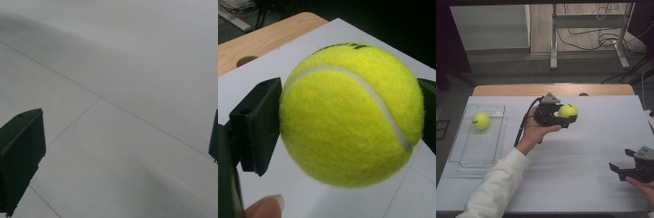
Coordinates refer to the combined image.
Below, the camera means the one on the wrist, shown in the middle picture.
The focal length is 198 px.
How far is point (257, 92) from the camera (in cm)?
9.2
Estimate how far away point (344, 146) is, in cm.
8.1
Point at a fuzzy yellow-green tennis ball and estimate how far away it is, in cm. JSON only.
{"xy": [349, 113], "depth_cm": 7.8}
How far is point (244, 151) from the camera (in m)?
0.080
